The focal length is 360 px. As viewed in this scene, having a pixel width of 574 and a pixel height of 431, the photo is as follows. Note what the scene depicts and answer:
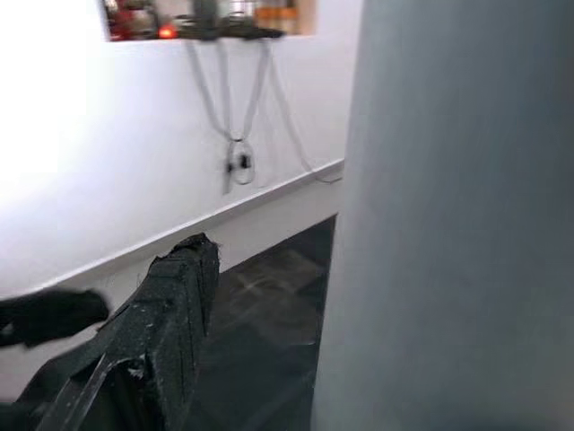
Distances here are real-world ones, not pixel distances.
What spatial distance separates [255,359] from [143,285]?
8.88 inches

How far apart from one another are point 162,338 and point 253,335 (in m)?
0.248

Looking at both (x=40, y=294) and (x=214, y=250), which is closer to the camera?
(x=214, y=250)

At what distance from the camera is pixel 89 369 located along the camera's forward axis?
6.1 cm

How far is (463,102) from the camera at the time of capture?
0.143 feet

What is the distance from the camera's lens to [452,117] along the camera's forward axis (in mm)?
45

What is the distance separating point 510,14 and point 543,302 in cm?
4.8

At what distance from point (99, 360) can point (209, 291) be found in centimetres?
3.3

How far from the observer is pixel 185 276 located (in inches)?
3.15

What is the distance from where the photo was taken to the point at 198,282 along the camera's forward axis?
0.085 metres

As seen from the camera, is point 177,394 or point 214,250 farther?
point 214,250

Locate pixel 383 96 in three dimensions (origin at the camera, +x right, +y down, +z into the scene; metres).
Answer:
(0.014, -0.017, 0.052)

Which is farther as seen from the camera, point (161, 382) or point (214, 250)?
point (214, 250)

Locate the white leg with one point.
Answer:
(448, 216)

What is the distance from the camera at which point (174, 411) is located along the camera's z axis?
2.59 inches

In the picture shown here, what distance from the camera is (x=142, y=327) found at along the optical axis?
0.066m

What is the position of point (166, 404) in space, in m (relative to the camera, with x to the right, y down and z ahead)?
(-0.021, 0.034, 0.063)

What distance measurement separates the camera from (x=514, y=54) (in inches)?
1.61
